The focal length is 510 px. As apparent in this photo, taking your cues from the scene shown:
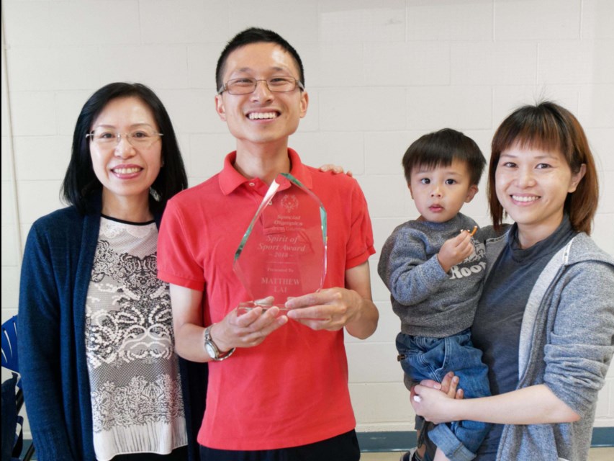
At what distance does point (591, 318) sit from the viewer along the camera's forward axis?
1.24m

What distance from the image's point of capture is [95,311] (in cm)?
150

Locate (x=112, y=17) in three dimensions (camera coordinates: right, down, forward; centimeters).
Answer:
(-105, -115, 280)

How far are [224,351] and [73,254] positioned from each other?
1.79ft

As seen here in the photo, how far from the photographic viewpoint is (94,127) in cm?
158

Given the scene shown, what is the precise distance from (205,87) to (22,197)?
47.8 inches

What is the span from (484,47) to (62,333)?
2.50 metres

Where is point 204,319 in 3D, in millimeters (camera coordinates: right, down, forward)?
(-301, 260, 1513)

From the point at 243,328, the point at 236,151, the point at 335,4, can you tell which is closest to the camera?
the point at 243,328

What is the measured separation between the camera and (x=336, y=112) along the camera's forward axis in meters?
2.83

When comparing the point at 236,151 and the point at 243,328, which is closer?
the point at 243,328

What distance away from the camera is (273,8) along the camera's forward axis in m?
2.78

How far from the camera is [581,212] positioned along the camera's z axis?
1418mm

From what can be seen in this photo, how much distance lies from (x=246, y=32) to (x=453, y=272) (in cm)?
93

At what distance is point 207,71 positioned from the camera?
283 cm

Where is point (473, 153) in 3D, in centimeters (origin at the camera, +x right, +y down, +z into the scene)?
(53, -25, 163)

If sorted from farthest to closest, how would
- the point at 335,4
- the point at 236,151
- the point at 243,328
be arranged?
the point at 335,4 → the point at 236,151 → the point at 243,328

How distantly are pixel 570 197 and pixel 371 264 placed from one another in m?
1.58

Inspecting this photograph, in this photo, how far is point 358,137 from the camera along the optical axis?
9.35 ft

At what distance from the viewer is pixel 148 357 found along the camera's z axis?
1528mm

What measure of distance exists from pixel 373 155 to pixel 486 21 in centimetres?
94

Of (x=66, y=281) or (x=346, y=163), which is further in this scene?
(x=346, y=163)

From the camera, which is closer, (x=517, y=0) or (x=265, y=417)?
(x=265, y=417)
